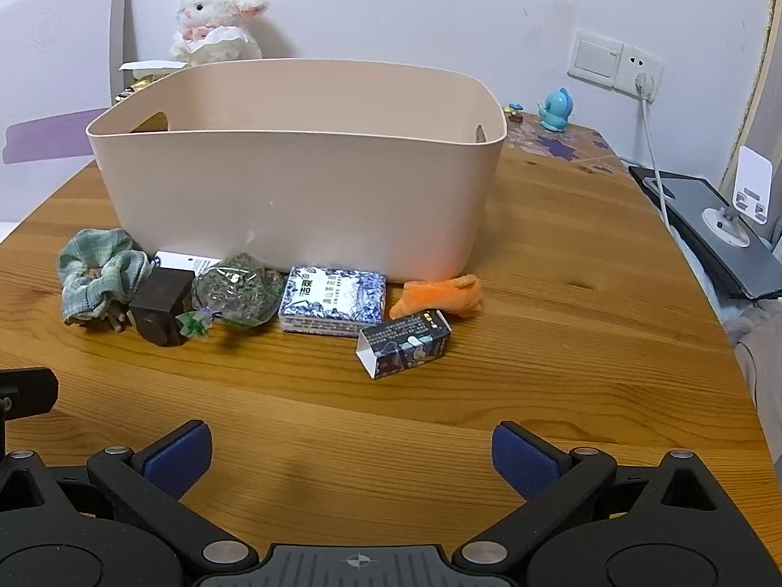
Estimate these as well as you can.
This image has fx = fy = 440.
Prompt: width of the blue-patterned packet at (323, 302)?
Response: The blue-patterned packet at (323, 302) is approximately 6 centimeters in width.

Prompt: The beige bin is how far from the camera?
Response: In camera coordinates, the beige bin has a depth of 24 centimeters.

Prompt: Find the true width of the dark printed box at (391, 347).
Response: To grasp the dark printed box at (391, 347), the gripper must open about 3 centimeters.

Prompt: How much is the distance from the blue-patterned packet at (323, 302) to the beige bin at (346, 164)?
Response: Measured point to point, the blue-patterned packet at (323, 302) and the beige bin at (346, 164) are 8 centimeters apart.

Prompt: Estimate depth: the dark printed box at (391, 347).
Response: The camera depth at the dark printed box at (391, 347) is 24 centimeters.

